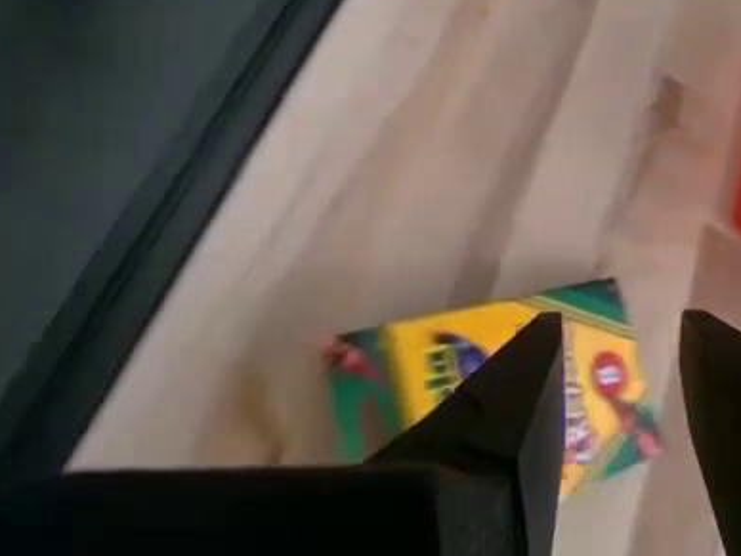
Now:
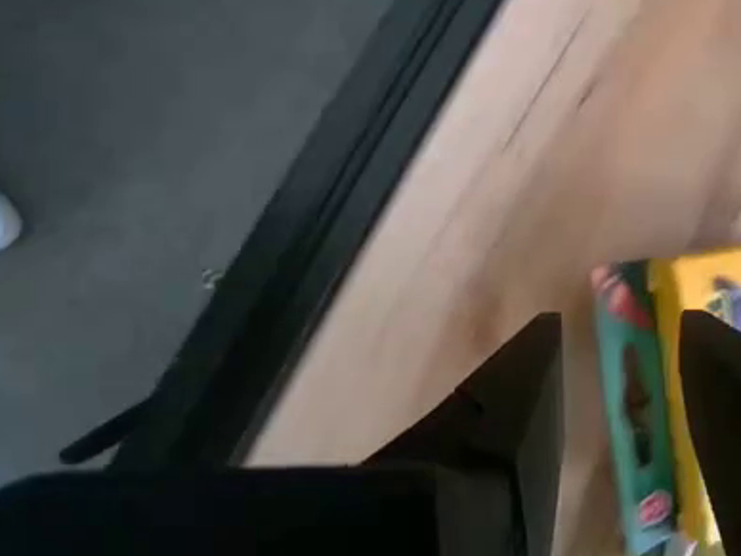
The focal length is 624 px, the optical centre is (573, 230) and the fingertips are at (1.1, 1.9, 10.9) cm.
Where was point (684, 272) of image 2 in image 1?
[401, 332]
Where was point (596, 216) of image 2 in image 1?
[350, 299]
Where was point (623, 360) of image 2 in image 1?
[363, 414]
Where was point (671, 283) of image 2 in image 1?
[391, 343]
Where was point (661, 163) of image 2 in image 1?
[411, 248]
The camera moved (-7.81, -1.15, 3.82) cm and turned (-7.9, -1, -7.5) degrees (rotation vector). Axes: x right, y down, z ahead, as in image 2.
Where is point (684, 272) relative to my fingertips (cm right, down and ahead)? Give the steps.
In image 1: (401, 332)
Lens distortion: small
Without the rotation = (401, 332) rotated by (7.9, 1, 7.5) degrees = (408, 223)
Parallax in x = 408 − 684 = -276 px
Pixels from centre = 408 − 573 = -165 px
Depth = (focal length × move right − pixels from centre × move ahead) / parallax = (624 × (-7.81) − (-165) × 3.82) / (-276) = (-4873.44 − (-630.3)) / (-276) = -4243.14 / (-276) = 15.4 cm
Right of the camera = (x − centre x) × depth / focal length = (684 − 573) × 15.4 / 624 = 2.7 cm
Down from the camera = (y − centre y) × depth / focal length = (272 − 230) × 15.4 / 624 = 1.0 cm
Offset = (right, down, depth) − fingertips = (2.7, 1.0, 15.4) − (1.1, 1.9, 10.9) = (1.6, -0.9, 4.5) cm
If I closed now, would that point be between the fingertips? no
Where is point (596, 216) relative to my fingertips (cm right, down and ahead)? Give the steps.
In image 1: (350, 299)
Lens distortion: small
Without the rotation = (350, 299) rotated by (7.9, 1, 7.5) degrees = (361, 184)
Parallax in x = 361 − 596 = -235 px
Pixels from centre = 361 − 573 = -212 px
Depth = (focal length × move right − pixels from centre × move ahead) / parallax = (624 × (-7.81) − (-212) × 3.82) / (-235) = (-4873.44 − (-809.84)) / (-235) = -4063.6 / (-235) = 17.3 cm
Right of the camera = (x − centre x) × depth / focal length = (596 − 573) × 17.3 / 624 = 0.6 cm
Down from the camera = (y − centre y) × depth / focal length = (216 − 230) × 17.3 / 624 = -0.4 cm
Offset = (right, down, depth) − fingertips = (0.6, -0.4, 17.3) − (1.1, 1.9, 10.9) = (-0.5, -2.3, 6.4) cm
If I closed now, would that point be between the fingertips? no
